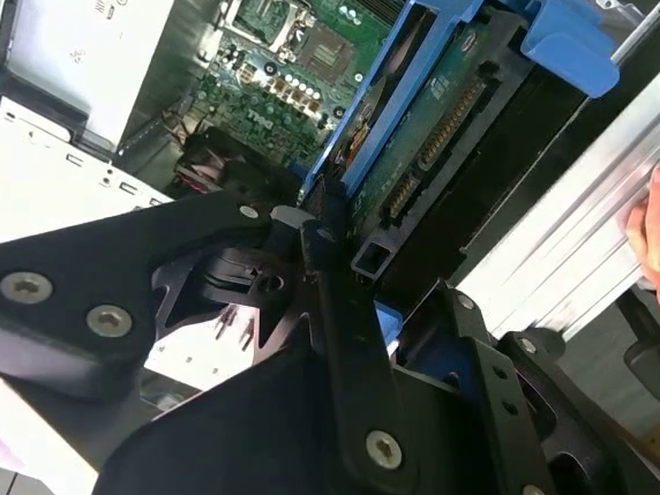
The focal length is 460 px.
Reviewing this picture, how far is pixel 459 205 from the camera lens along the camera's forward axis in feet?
0.37

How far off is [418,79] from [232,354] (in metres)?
0.57

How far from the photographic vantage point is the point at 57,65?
11.36 inches

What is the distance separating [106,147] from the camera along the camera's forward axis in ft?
1.03

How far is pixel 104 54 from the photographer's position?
0.932 ft

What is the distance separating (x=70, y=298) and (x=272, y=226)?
0.176 feet

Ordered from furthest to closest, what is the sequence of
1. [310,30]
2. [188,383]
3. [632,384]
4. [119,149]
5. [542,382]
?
[632,384] → [188,383] → [310,30] → [119,149] → [542,382]

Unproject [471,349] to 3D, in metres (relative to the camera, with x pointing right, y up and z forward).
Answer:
(0.031, -0.022, 0.099)

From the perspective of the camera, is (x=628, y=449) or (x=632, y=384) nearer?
(x=628, y=449)

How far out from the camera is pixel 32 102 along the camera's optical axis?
29.5 cm

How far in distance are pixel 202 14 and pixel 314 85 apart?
114 mm

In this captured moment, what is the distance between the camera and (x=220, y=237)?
0.10 meters

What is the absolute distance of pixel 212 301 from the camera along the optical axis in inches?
4.20

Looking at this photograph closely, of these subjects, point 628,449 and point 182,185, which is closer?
point 628,449

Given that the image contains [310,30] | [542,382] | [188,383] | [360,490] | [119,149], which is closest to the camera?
[360,490]

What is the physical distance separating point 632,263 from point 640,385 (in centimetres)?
164.8

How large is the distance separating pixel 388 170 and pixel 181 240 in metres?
0.06

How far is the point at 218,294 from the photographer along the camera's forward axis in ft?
0.35

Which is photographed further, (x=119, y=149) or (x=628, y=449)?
(x=119, y=149)

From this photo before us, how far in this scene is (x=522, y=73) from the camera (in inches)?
3.80

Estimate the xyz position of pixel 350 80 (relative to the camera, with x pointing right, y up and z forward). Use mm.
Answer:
(18, 153, 419)

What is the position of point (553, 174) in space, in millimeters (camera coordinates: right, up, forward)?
(145, 47, 294)

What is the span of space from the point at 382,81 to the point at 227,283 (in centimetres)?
10.6
